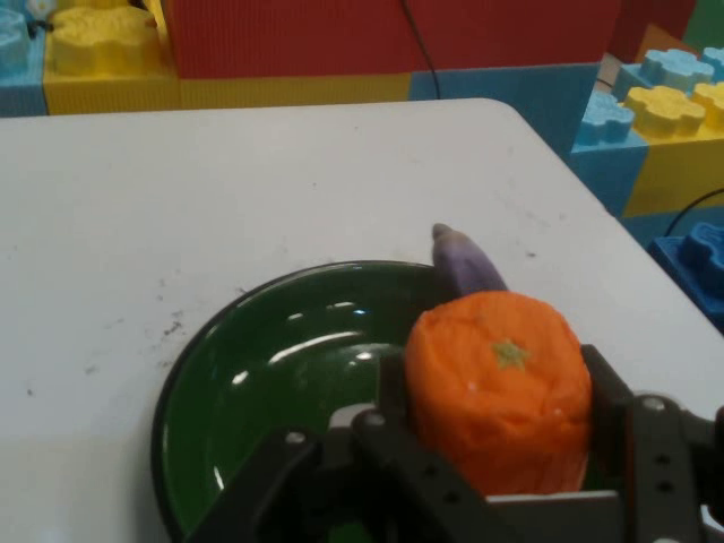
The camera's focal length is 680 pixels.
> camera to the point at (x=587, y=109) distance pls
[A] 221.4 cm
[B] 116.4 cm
B
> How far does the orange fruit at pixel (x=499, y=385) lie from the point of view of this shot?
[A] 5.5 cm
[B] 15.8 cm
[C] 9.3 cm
B
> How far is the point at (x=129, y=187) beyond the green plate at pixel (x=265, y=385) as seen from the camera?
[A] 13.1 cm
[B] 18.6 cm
A
